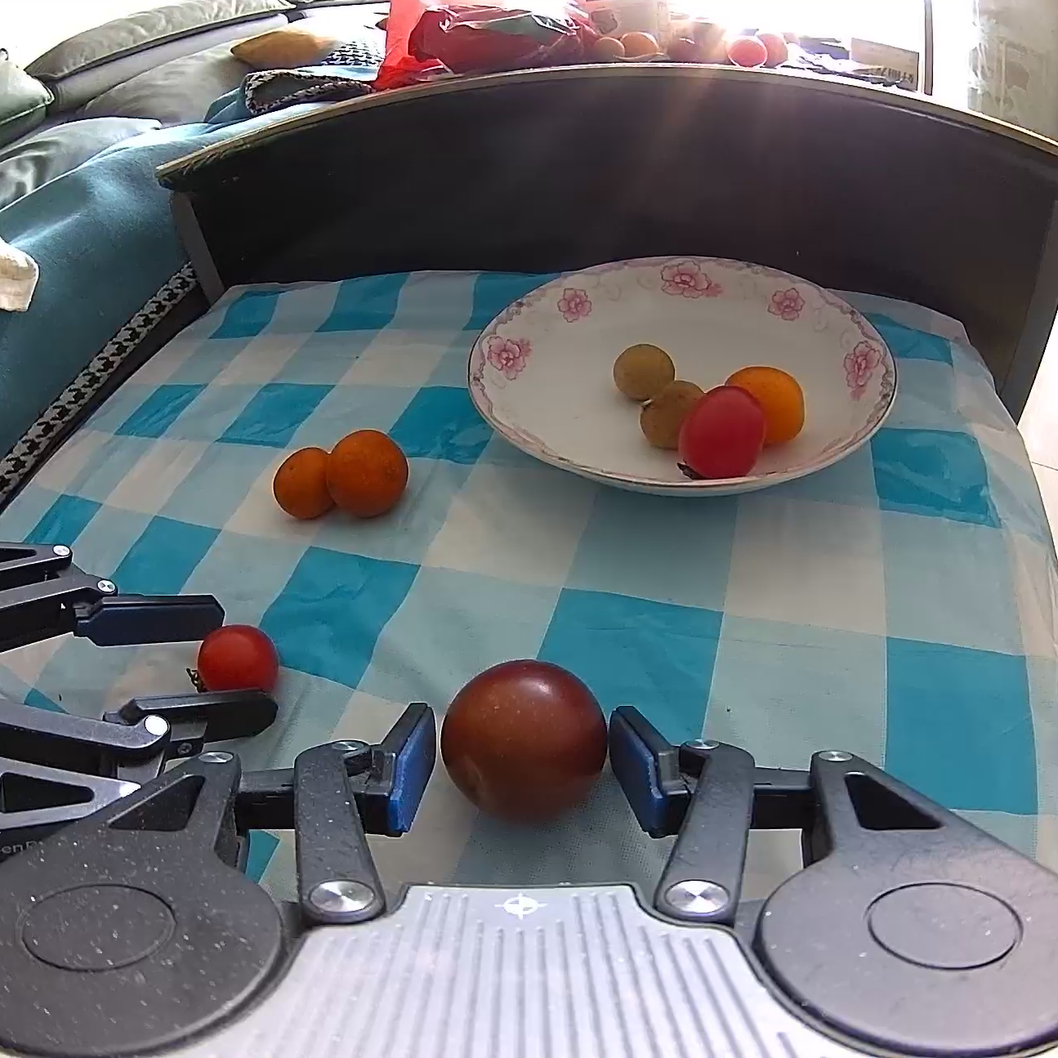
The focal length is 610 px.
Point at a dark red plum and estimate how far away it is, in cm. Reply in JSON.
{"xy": [524, 750], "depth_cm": 12.1}
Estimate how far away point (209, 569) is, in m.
0.244
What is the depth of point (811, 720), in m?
0.156
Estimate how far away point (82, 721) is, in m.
0.129
